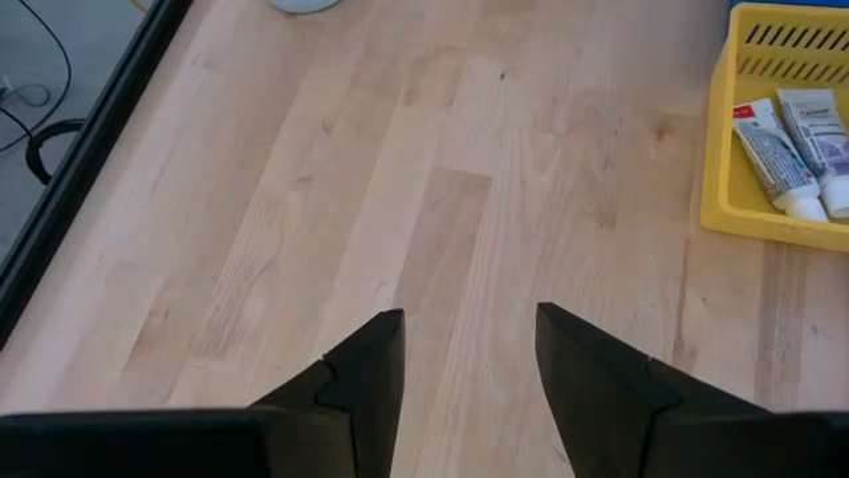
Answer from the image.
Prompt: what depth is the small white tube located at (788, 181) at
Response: 0.271 meters

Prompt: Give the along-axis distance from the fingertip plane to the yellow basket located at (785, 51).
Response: 0.223 meters

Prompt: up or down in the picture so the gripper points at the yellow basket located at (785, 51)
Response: Up

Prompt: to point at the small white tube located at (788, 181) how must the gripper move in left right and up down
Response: Right 0.219 meters, up 0.000 meters

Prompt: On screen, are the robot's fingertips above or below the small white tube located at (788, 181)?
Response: Below

